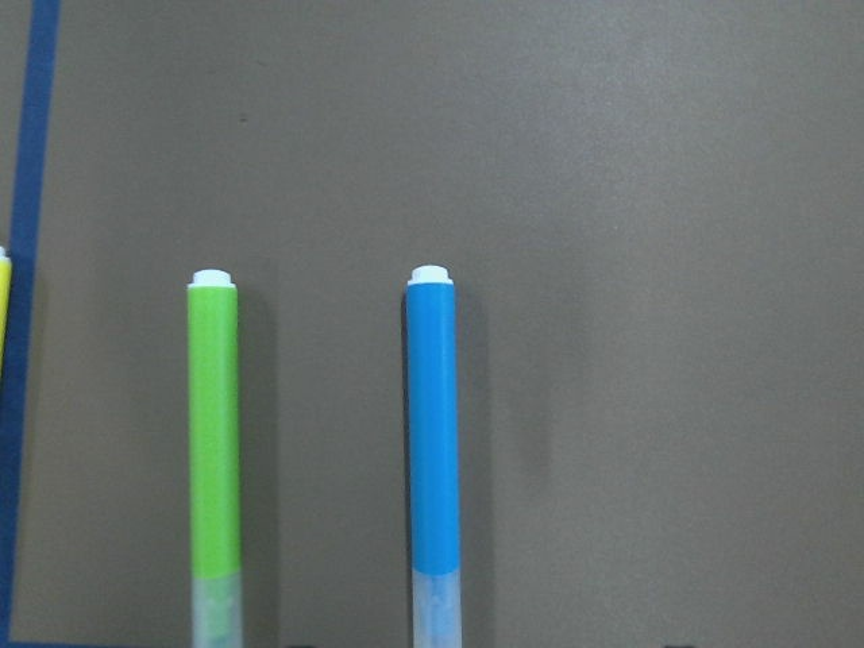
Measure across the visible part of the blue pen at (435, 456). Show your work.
Physical size ≈ 1.5 cm
Edge pixels: (410, 457), (456, 456)
Apparent size = √((456 - 410)² + (457 - 456)²) = 46 px
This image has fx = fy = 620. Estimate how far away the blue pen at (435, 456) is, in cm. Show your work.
Depth = focal length · physical size / apparent size = 620 · 1.5 / 46 = 20.2 cm
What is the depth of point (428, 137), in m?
0.215
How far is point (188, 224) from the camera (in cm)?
21.4
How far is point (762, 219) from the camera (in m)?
0.214
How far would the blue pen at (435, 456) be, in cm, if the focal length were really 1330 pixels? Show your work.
Depth = focal length · physical size / apparent size = 1330 · 1.5 / 46 = 43.4 cm
